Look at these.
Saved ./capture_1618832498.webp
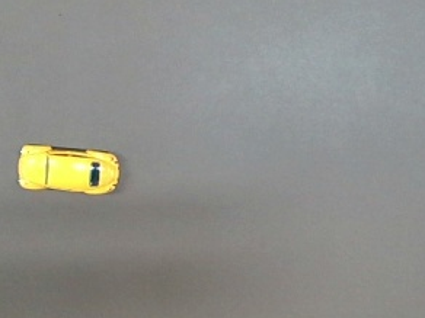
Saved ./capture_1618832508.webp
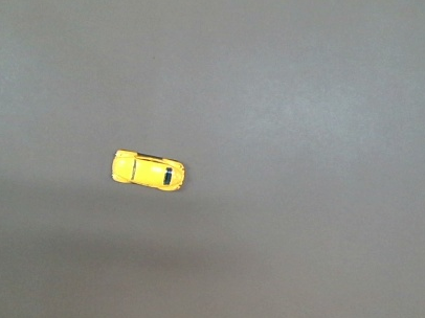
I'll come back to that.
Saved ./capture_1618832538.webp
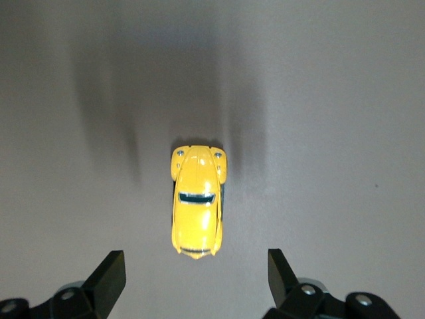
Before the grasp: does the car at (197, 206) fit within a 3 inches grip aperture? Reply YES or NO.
YES
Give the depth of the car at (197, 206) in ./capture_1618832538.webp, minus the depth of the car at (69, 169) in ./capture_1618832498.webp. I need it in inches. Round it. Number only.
-15
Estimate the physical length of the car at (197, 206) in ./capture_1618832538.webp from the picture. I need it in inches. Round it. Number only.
4
